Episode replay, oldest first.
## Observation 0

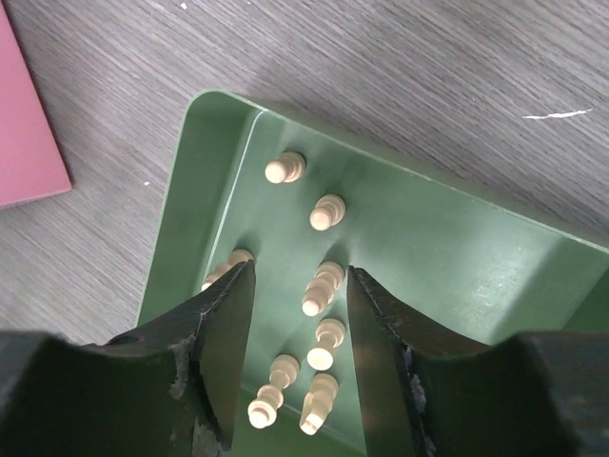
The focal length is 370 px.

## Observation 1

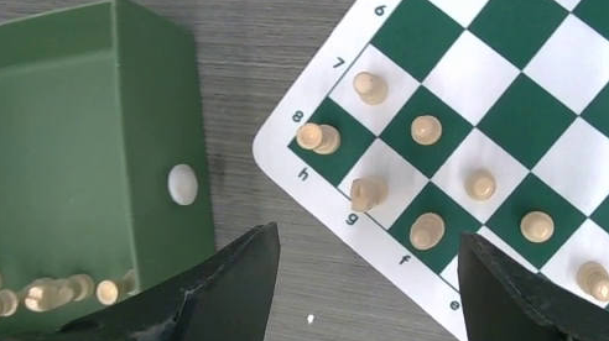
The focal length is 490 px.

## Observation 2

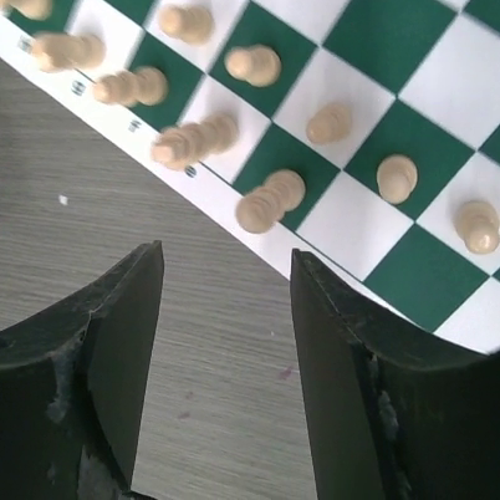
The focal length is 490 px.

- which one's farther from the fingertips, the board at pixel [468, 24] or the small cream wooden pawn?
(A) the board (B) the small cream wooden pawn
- (A)
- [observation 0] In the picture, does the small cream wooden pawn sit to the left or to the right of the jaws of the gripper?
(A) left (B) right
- (A)
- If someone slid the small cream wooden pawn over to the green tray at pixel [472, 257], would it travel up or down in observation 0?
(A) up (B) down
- (A)
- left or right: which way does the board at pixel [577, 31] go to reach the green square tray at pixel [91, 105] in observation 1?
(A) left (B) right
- (A)
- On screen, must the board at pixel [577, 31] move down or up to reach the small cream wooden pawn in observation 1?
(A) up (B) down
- (B)
